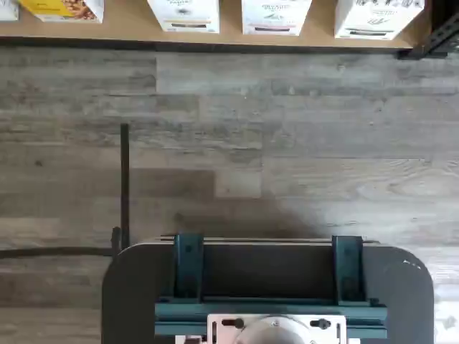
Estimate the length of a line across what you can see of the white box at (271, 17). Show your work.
Physical size ≈ 11.7 cm
Edge pixels: (242, 17), (305, 17)
Size in the image = 305 − 242 = 63 px
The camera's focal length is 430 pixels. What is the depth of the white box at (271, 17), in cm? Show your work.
Depth = focal length × physical size ÷ size in the image = 430 × 11.7 ÷ 63 = 79.9 cm
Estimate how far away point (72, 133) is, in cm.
100.5
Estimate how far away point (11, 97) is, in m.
1.008
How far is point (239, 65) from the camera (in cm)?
99.5
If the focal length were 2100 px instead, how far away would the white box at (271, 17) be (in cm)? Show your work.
Depth = focal length × physical size ÷ size in the image = 2100 × 11.7 ÷ 63 = 390.0 cm
